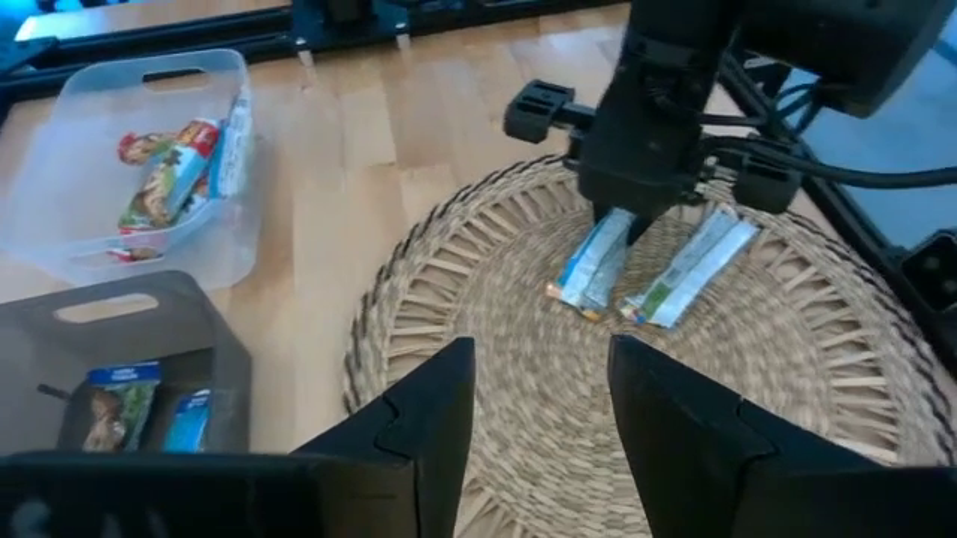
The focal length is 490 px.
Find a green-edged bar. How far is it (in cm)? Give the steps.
Position in the image: (691, 266)
Edge pixels: (674, 255), (705, 285)
Size in pixels = √((705 - 674)² + (285 - 255)²) = 43 px
True size ≈ 3.0 cm
Distance = focal length × true size / size in pixels = 490 × 3.0 / 43 = 34.2 cm
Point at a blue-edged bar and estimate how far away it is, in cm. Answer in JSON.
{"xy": [594, 266], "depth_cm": 34.5}
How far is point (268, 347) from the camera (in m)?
0.342
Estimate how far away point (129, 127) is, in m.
0.467
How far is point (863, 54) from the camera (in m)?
0.198
